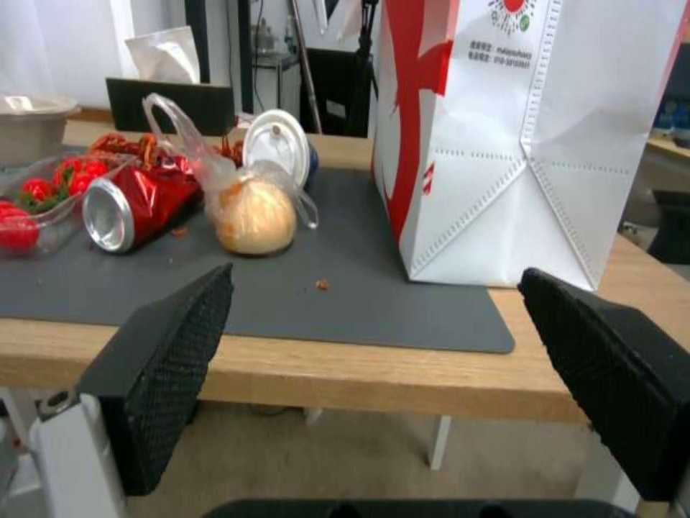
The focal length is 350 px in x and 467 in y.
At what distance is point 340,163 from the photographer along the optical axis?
2.138 ft

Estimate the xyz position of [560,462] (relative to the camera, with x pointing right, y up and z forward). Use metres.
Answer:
(0.767, -0.541, 1.231)

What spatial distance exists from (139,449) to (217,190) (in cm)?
28.1

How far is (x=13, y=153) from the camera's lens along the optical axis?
48.8cm

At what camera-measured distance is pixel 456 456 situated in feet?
3.917

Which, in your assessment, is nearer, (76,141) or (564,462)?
(76,141)

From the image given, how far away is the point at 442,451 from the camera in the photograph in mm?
1138

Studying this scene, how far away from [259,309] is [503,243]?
23.2cm

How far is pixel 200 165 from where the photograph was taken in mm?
301

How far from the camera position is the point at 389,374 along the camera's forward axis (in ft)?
0.804

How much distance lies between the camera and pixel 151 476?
7.3 cm

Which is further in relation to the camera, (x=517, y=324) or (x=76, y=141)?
(x=76, y=141)

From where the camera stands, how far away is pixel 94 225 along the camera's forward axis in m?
0.333

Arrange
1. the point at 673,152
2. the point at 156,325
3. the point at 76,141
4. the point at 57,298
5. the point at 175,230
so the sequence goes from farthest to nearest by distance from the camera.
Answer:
the point at 673,152
the point at 76,141
the point at 175,230
the point at 57,298
the point at 156,325

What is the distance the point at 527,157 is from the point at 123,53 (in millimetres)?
826

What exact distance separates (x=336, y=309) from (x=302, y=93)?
8.522 ft

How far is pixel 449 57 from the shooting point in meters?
0.275

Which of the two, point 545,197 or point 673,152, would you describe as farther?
point 673,152

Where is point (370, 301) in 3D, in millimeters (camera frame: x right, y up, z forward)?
(22, -28, 313)

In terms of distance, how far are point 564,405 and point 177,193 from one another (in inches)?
15.36

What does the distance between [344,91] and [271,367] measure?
8.372 feet

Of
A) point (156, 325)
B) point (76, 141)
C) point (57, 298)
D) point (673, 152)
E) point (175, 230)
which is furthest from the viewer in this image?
point (673, 152)

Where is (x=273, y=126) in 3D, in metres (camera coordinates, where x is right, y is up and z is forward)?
(-0.091, 0.126, 0.439)
